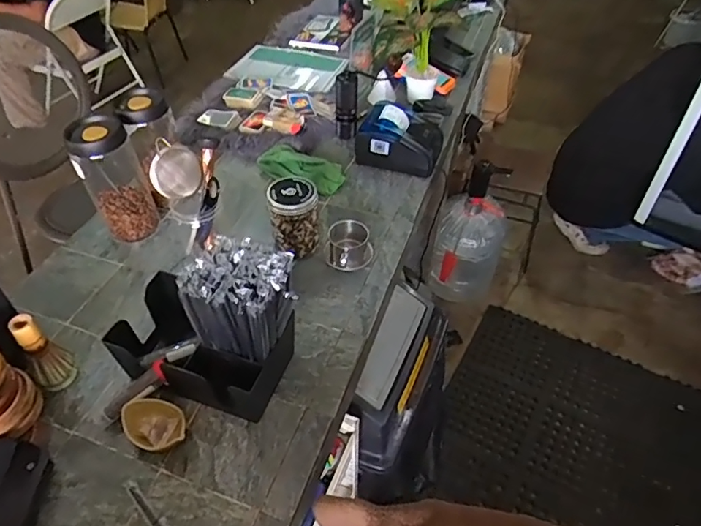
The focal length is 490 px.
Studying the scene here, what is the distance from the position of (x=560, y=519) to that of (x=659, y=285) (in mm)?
1198

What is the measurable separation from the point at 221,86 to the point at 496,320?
1.41 meters

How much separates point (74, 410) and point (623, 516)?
167.7cm

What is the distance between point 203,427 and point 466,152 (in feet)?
7.50

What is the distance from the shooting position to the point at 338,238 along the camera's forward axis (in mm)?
966

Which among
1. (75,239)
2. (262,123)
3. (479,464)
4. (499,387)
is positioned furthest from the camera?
(499,387)

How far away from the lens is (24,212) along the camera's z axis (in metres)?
1.44

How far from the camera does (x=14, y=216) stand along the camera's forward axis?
1.45m

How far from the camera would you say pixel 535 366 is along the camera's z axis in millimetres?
1967

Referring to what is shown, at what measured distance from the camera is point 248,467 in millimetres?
671

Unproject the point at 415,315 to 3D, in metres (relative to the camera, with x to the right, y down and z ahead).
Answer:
(0.162, 0.132, 1.249)

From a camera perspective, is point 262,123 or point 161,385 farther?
point 262,123

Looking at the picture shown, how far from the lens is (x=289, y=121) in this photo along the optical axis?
47.87 inches

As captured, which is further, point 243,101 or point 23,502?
point 243,101

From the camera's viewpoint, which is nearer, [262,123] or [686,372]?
[262,123]

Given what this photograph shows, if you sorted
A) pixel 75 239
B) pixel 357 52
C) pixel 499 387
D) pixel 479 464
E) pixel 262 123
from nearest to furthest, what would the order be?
pixel 75 239
pixel 262 123
pixel 357 52
pixel 479 464
pixel 499 387

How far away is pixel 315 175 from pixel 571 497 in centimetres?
135.8

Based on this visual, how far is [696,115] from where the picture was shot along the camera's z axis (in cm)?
189.5

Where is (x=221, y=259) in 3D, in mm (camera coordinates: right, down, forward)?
(-168, -5, 639)

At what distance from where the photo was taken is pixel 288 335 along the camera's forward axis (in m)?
0.78

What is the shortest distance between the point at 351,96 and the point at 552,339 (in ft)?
4.63

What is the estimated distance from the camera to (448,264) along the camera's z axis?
214.4 cm

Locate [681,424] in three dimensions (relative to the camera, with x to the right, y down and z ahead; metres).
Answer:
(1.182, 0.577, 1.807)
